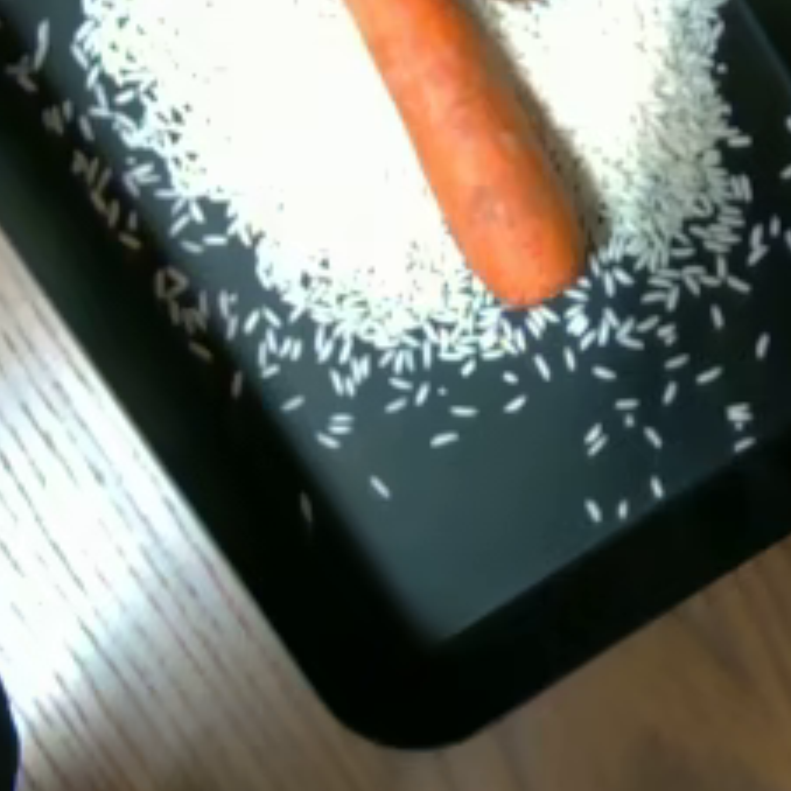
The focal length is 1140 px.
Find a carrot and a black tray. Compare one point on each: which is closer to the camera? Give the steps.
Carrot: pixel (491, 176), depth ≈ 26.3 cm
Black tray: pixel (446, 596), depth ≈ 29.8 cm
Comparison: 26.3 < 29.8
Answer: carrot
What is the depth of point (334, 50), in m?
0.28
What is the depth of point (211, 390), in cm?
28.8
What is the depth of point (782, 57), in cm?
29.0
